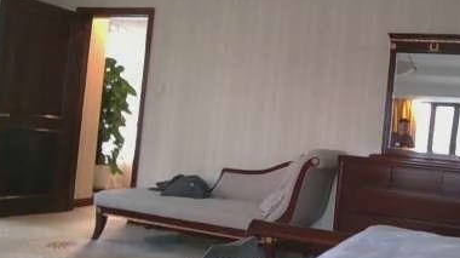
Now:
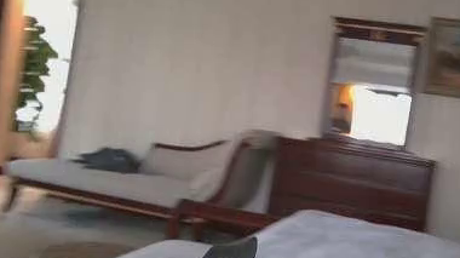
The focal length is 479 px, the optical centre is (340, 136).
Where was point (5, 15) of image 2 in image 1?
[89, 58]
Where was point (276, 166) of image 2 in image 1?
[340, 184]
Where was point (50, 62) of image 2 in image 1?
[129, 98]
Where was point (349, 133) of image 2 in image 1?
[412, 147]
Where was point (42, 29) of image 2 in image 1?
[121, 68]
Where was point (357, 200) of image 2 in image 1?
[424, 214]
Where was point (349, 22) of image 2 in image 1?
[403, 37]
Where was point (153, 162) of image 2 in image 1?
[223, 187]
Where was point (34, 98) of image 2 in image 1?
[116, 133]
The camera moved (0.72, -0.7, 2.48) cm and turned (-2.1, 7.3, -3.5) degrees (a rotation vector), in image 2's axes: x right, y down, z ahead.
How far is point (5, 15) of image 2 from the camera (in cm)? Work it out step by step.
Match in image 1: (89, 58)
Lens distortion: small
With the camera's turn undone = (89, 58) rotated by (2.1, -7.3, 3.5) degrees = (9, 14)
Shift in x = 9 - 5 = 4 px, too small to triangulate
Estimated depth: about 413.7 cm
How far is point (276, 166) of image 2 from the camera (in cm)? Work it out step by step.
Match in image 1: (340, 184)
Lens distortion: small
With the camera's turn undone = (340, 184) rotated by (2.1, -7.3, 3.5) degrees = (276, 165)
Shift in y = 165 - 166 = -1 px, too small to triangulate
Estimated depth: about 331.4 cm
